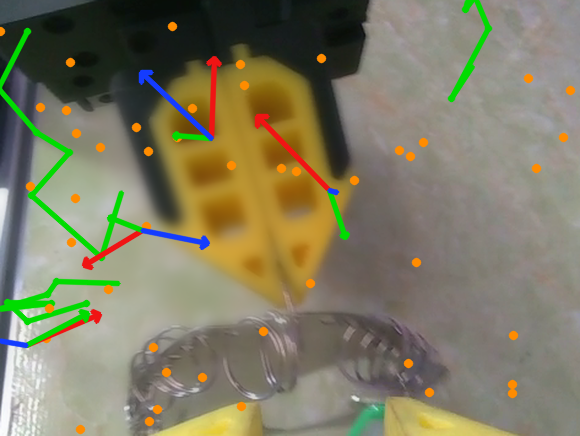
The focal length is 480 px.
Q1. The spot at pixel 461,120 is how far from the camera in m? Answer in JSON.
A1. {"result_m": 0.448}

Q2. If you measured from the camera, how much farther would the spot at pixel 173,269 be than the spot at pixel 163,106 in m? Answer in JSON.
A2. {"result_m": 0.207}

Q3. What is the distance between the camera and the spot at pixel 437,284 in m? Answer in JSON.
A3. {"result_m": 0.353}

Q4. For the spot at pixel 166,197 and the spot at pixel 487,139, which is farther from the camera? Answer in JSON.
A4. {"result": "spot at pixel 487,139"}

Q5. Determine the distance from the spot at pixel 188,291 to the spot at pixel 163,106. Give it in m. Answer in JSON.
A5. {"result_m": 0.217}

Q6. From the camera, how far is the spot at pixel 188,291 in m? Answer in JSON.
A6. {"result_m": 0.317}

